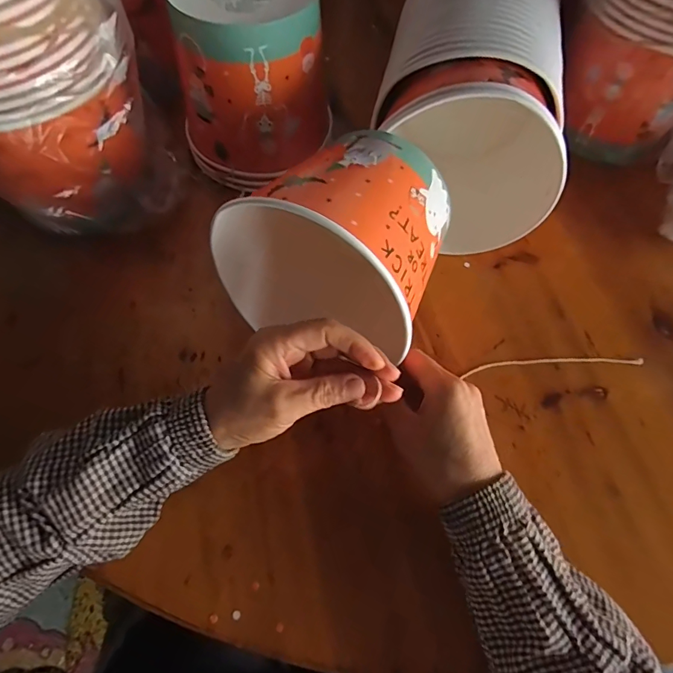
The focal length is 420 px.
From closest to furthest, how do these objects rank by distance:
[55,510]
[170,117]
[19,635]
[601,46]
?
[55,510]
[601,46]
[170,117]
[19,635]

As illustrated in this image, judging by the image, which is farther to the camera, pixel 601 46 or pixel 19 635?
pixel 19 635

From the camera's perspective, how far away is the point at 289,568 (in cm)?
30.6

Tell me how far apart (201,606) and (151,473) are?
107mm

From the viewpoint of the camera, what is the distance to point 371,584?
299 millimetres

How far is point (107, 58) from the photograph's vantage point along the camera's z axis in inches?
12.72

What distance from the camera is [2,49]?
10.57 inches

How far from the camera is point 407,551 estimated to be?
11.98 inches

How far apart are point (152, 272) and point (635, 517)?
0.465m

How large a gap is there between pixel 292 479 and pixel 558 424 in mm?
228

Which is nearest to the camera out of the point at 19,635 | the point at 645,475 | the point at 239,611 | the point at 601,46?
the point at 239,611

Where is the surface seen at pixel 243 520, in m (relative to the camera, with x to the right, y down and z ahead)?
(-0.070, 0.138, 0.320)

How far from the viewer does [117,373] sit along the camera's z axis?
1.226 ft

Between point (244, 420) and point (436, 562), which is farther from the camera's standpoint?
point (436, 562)

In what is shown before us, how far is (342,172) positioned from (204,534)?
0.908ft

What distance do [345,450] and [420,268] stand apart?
0.156 m

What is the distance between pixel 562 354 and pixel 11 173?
19.75 inches

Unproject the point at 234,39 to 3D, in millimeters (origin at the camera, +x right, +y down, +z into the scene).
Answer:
(-81, -238, 339)

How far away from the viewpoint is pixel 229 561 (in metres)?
0.306

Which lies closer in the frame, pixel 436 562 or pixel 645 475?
pixel 436 562

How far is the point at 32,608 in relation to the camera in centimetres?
87.6

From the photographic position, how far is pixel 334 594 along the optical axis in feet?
0.974

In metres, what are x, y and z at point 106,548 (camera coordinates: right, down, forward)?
(-0.148, 0.136, 0.273)
